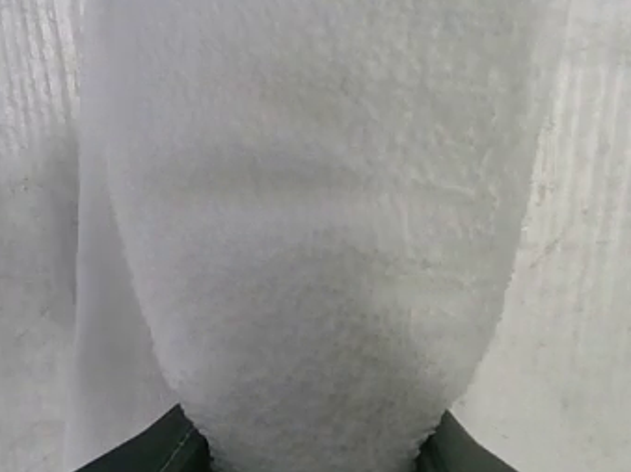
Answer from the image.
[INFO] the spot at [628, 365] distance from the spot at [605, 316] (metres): 0.016
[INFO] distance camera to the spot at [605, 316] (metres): 0.178
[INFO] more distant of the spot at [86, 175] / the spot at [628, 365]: spot at [628, 365]
